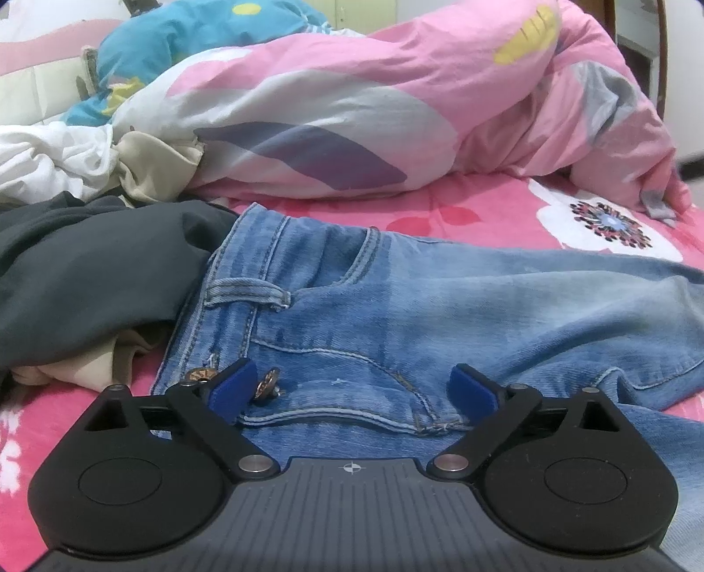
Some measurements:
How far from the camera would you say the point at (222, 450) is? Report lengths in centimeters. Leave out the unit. 6.5
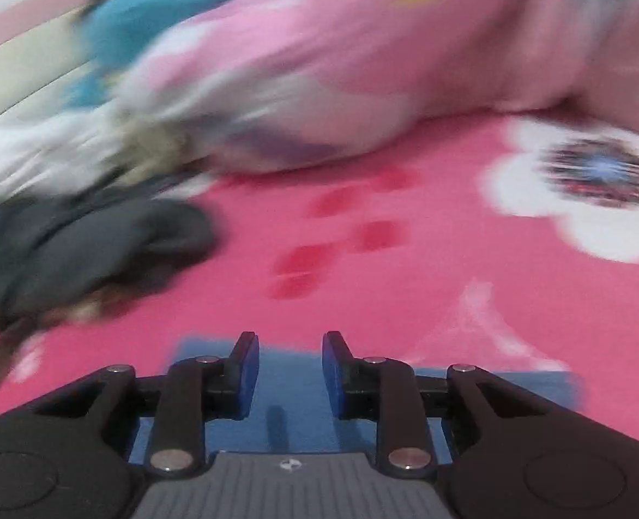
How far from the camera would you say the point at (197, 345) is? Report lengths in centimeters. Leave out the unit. 23.7
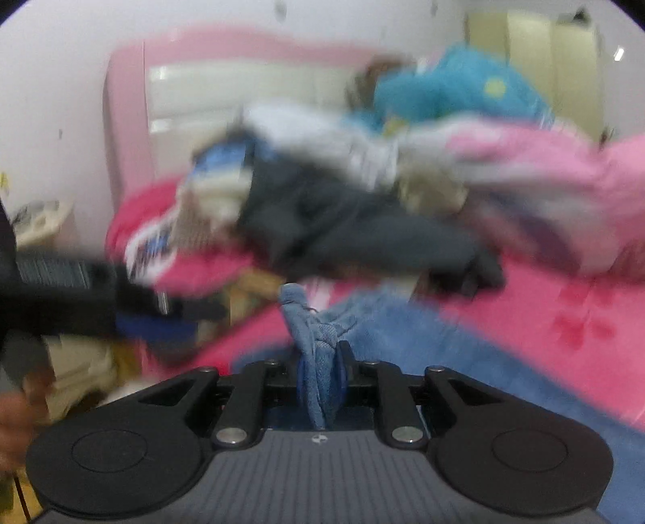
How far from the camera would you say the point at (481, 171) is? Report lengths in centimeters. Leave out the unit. 42.7
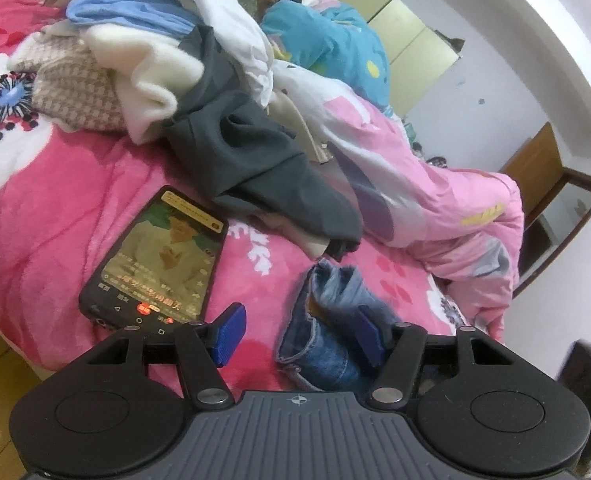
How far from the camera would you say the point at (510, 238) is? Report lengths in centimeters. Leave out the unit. 82.7
